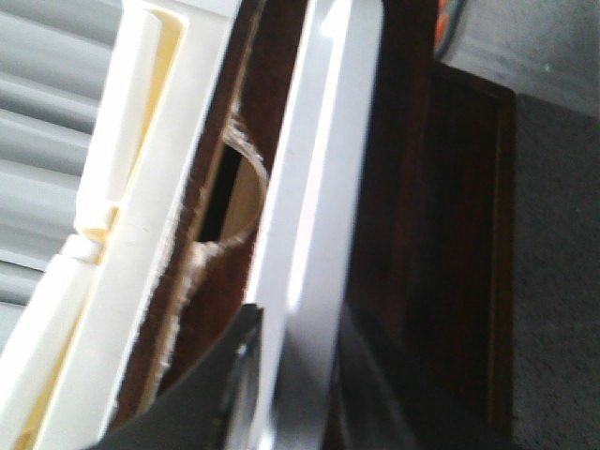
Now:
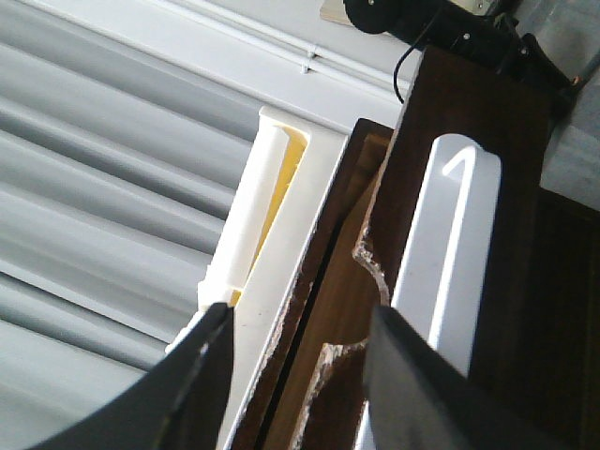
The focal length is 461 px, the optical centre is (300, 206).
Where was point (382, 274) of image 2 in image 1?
[259, 157]
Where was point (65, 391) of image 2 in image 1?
out of view
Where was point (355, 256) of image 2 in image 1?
[225, 138]
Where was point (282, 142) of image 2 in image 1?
[154, 28]
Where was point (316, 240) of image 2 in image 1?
[204, 141]
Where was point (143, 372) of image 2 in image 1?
hidden
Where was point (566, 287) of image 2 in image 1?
[473, 162]
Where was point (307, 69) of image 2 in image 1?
out of view
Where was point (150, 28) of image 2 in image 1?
out of view
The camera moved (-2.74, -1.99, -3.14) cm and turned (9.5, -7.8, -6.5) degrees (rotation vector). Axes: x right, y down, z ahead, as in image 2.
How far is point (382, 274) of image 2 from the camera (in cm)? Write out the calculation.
In image 1: (259, 157)
Lens distortion: small
With the camera's turn undone = (259, 157) rotated by (-9.5, 7.8, 6.5) degrees = (323, 233)
Parallax in x = 323 - 382 = -59 px
Pixels from centre = 323 - 300 = 23 px
Depth = (focal length * move right - pixels from centre * move ahead) / parallax = (461 * (-2.74) - 23 * (-3.14)) / (-59) = (-1263.14 - (-72.22)) / (-59) = -1190.92 / (-59) = 20.2 cm
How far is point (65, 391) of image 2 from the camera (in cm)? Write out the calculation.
In image 1: out of view, so can't triangulate
Depth by eye: about 72.6 cm
